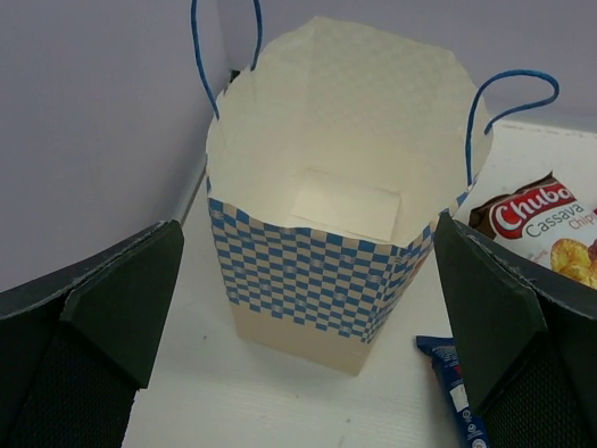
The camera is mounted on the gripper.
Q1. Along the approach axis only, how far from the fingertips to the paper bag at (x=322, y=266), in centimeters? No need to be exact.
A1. approx. 10 centimeters

